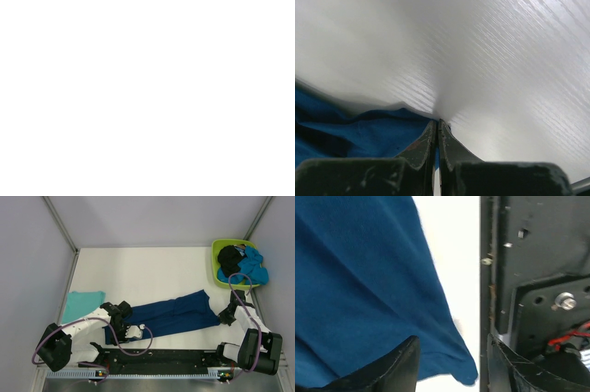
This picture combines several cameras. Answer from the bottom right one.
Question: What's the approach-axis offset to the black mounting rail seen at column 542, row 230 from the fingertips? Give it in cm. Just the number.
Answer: 5.0

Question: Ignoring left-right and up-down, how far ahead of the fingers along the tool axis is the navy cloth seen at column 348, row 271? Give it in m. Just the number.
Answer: 0.022

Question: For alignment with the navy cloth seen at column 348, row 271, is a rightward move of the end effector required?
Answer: No.

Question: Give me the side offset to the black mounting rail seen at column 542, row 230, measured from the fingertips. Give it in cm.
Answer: 5.6 to the right

